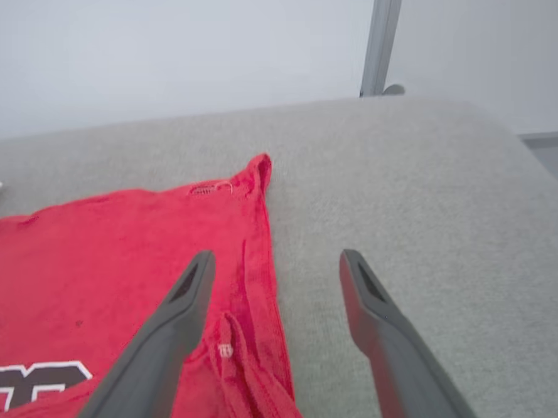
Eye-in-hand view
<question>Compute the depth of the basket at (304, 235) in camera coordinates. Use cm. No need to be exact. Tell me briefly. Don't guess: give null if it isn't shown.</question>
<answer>null</answer>
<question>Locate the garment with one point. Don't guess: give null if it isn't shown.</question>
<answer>(88, 262)</answer>
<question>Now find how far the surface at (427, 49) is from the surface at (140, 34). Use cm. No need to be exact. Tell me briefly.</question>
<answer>Looks like 48 cm.</answer>
